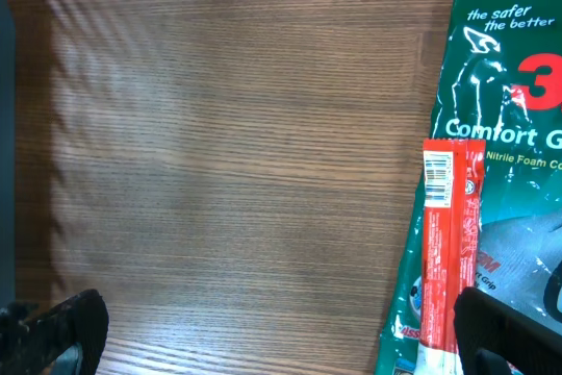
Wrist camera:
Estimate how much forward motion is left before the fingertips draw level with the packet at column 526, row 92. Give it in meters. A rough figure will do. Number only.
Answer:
0.11
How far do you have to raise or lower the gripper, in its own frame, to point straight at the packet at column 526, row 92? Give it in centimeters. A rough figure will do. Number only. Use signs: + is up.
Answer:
4
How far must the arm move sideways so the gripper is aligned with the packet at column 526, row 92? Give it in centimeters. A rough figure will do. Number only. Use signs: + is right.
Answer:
13
